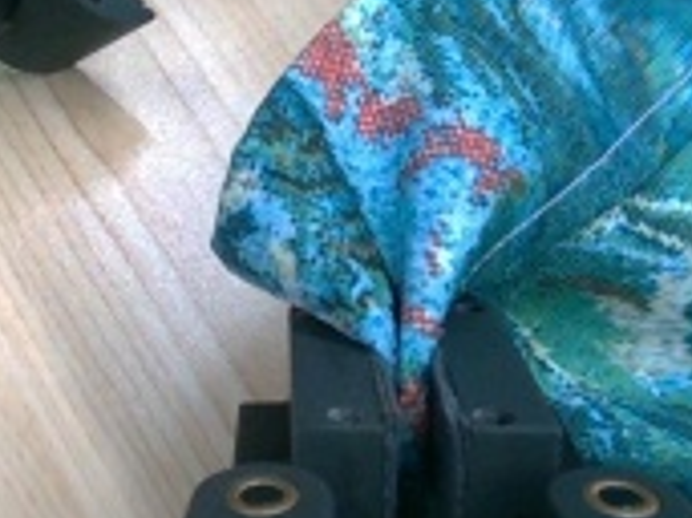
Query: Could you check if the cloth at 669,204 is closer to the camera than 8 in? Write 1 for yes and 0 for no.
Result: 1
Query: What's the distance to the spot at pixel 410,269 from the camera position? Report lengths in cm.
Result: approx. 9.6 cm
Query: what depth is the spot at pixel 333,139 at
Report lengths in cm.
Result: approx. 10.1 cm
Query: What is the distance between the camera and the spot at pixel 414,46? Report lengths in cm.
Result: approx. 10.8 cm
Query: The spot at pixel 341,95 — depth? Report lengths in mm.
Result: approx. 104 mm
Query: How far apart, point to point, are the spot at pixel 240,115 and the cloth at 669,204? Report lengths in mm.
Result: approx. 71 mm
